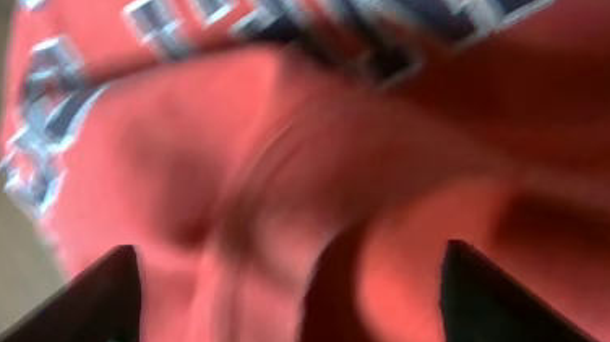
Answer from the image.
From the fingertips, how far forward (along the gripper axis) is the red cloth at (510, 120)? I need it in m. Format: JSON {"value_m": 0.019}
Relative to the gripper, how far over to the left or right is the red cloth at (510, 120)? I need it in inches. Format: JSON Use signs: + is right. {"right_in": 1.7}
